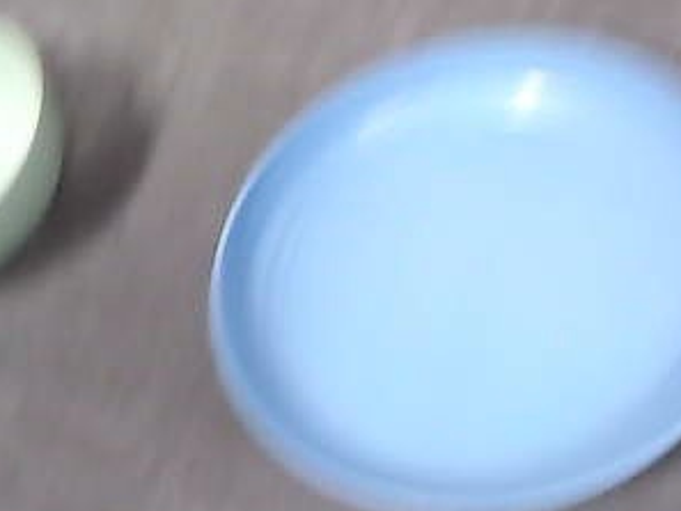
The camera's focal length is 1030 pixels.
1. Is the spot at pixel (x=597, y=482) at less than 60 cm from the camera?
yes
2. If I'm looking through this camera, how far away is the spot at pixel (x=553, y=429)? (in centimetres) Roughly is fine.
35 cm from the camera.
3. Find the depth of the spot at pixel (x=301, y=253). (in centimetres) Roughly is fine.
Looks like 42 cm.
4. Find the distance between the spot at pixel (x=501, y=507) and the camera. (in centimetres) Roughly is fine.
Roughly 33 cm.
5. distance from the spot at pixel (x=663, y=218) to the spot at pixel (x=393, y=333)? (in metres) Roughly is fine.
approx 0.11 m
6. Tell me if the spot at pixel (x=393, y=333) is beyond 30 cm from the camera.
yes
